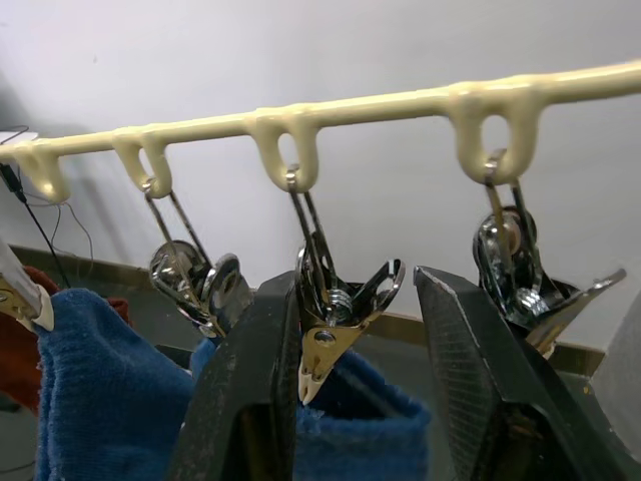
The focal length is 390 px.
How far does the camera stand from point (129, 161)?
113 millimetres

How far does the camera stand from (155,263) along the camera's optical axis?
141mm

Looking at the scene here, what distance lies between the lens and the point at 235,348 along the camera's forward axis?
0.229ft

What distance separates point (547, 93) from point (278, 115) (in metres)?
0.06

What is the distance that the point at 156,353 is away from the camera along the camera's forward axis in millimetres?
171

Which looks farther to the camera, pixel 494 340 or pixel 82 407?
pixel 82 407

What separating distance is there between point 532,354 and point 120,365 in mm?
139

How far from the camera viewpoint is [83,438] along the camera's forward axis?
0.460ft

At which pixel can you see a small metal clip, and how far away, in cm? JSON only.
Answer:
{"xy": [326, 332], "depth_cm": 11.3}

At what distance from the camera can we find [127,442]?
0.15 metres

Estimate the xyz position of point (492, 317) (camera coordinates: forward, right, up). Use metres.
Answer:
(0.073, 0.032, -0.015)

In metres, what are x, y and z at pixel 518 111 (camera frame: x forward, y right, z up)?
(0.079, 0.040, 0.026)

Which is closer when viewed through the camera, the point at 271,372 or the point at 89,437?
the point at 271,372

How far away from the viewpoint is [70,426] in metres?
0.14

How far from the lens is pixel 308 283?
0.326 ft

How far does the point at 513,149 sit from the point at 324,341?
0.07 m

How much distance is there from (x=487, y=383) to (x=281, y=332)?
3.6 centimetres

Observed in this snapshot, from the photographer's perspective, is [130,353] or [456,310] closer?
[456,310]
